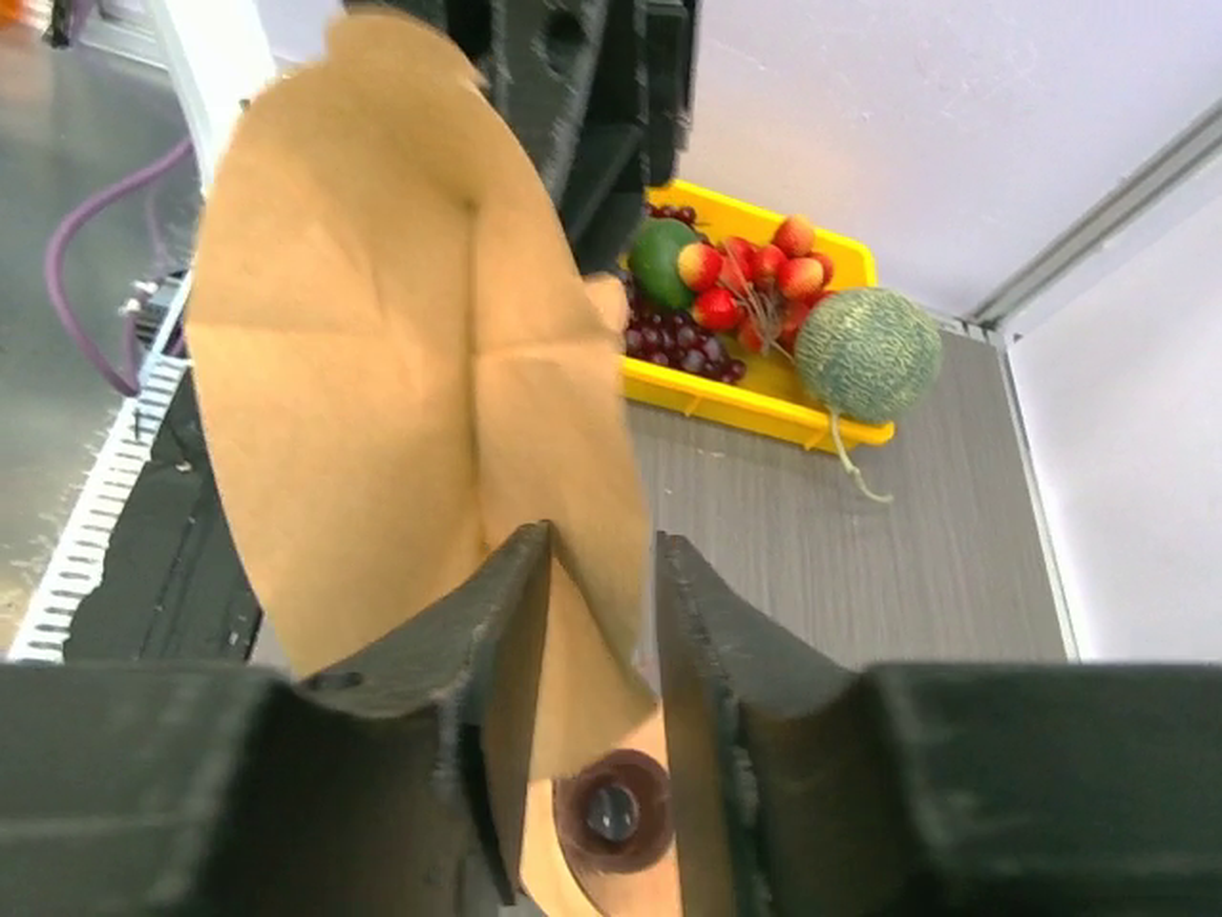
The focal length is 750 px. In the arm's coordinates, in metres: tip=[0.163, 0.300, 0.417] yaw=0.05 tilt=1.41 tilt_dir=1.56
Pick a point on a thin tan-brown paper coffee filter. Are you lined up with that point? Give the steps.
Thin tan-brown paper coffee filter: pixel (405, 348)
Where the gripper would land if it went straight down: (599, 548)
Error right in the image ~ -0.043 m
Error up in the image ~ 0.019 m
Image right, in the arm's axes = (cos(yaw), sin(yaw)) = (cos(0.05), sin(0.05)) = (0.999, 0.050)
Image up, in the arm's axes = (-sin(yaw), cos(yaw)) = (-0.050, 0.999)
Move = error right * image right + error up * image up = -0.043 * (0.999, 0.050) + 0.019 * (-0.050, 0.999) = (-0.044, 0.017) m
Goal = tip + move = (0.163, 0.300) + (-0.044, 0.017) = (0.119, 0.317) m
Length of the move = sqrt((-0.044)**2 + 0.017**2) = 0.047 m
Lined up (within 0.02 m)? 0.047 >= 0.02, so no
